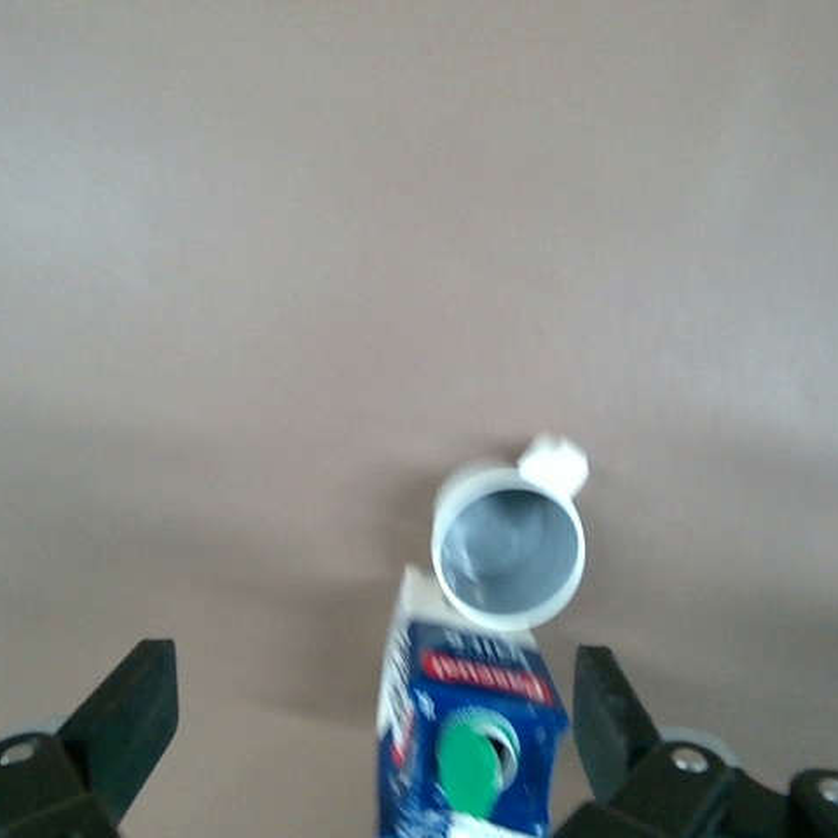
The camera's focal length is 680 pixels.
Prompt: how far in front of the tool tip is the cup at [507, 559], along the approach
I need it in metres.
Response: 0.288 metres

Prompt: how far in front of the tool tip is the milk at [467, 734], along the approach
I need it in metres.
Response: 0.106 metres

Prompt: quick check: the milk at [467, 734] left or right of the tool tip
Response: right

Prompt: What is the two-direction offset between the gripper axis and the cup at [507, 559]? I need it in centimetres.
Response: right by 6.9 centimetres; down by 5.3 centimetres

